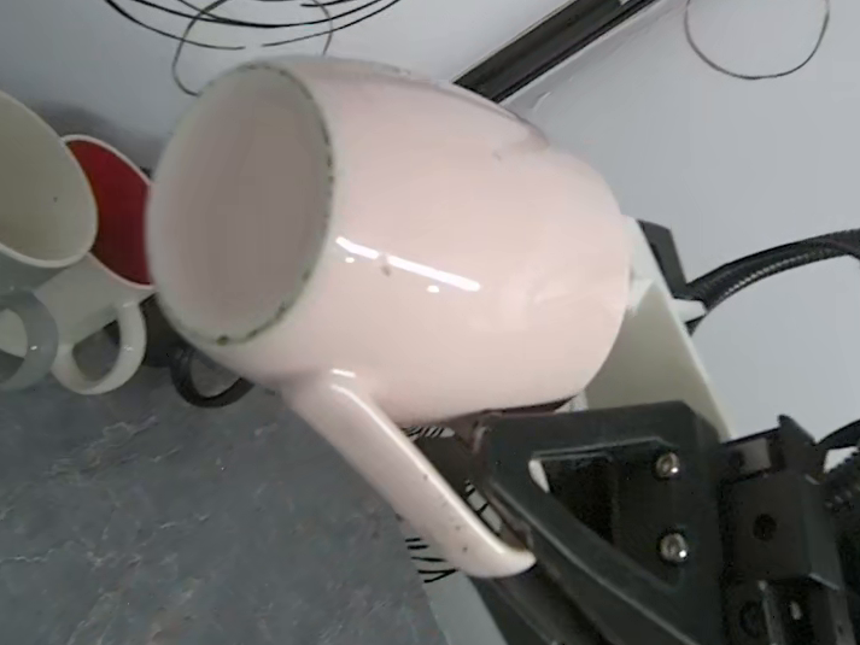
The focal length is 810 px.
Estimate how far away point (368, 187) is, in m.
0.145
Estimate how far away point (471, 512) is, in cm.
18.0
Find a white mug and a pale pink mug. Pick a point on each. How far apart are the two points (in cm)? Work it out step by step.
White mug: pixel (97, 291), depth ≈ 39.3 cm
Pale pink mug: pixel (386, 251), depth ≈ 14.7 cm
Offset in the image plane ≈ 16.9 cm
Depth offset = 39.3 - 14.7 = 24.6 cm
Total distance = √(offset in the image plane² + depth offset²) = √(16.9² + 24.6²) = 29.8 cm
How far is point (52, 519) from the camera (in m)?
0.392
